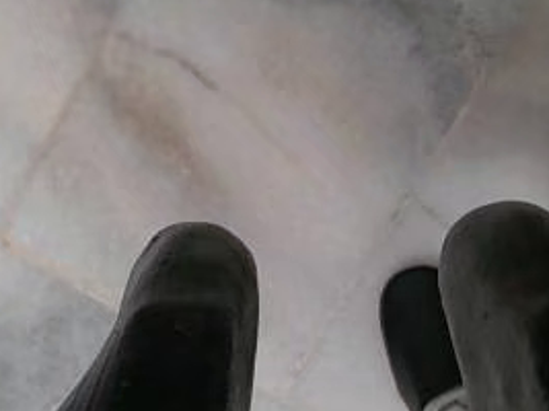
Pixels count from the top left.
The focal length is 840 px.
In the comparison between the spot at pixel (241, 274) and the spot at pixel (389, 352), the closer to the camera is the spot at pixel (241, 274).
